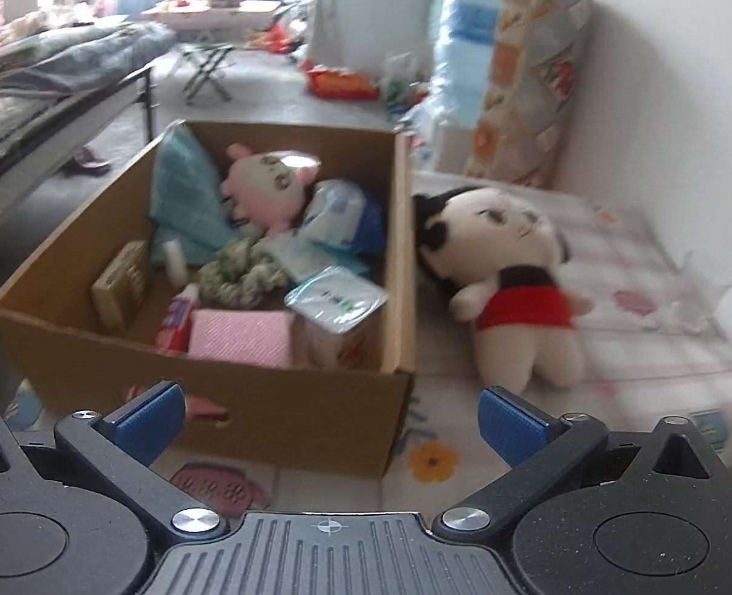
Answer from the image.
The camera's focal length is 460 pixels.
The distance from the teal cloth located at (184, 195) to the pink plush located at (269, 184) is 9.3 cm.
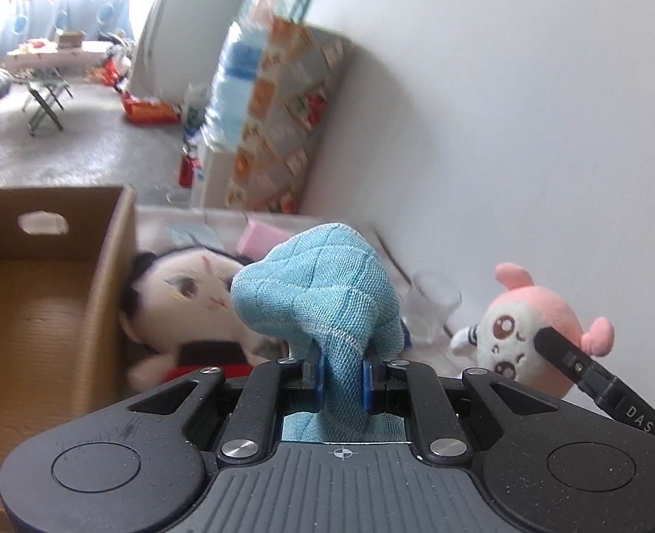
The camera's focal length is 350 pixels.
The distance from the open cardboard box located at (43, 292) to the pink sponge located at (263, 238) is 31.1 cm.
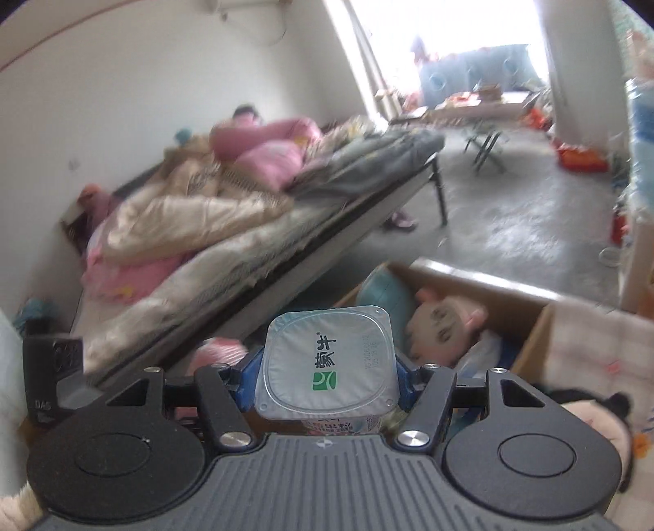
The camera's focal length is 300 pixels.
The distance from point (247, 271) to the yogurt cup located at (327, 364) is 67.6 cm.
